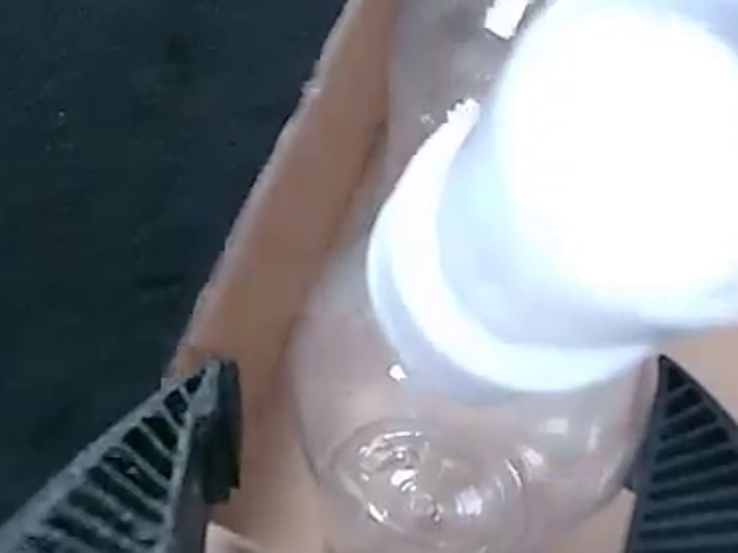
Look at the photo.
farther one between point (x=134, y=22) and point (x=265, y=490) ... point (x=134, y=22)
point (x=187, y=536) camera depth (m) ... 0.101
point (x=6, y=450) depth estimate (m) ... 0.186
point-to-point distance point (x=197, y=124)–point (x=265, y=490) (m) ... 0.091
